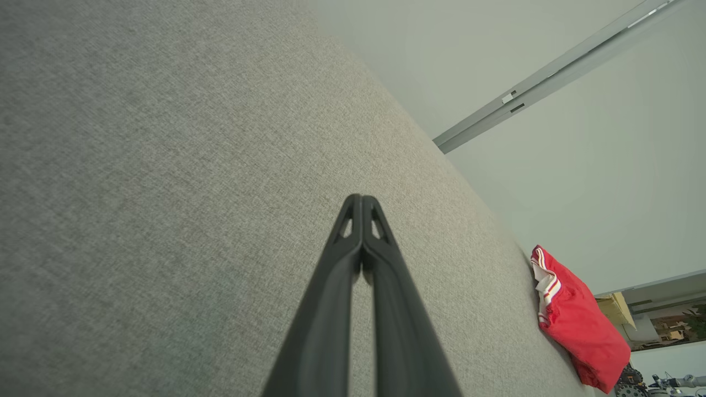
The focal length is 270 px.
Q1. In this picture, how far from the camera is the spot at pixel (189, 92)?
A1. Approximately 15.9 centimeters.

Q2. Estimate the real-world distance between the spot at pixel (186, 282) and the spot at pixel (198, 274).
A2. Approximately 0.6 centimeters.

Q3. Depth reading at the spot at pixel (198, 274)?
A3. Approximately 12.6 centimeters.

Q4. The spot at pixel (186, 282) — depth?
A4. Approximately 12.2 centimeters.

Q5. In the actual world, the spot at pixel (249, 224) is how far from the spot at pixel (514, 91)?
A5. Approximately 68.5 centimeters.

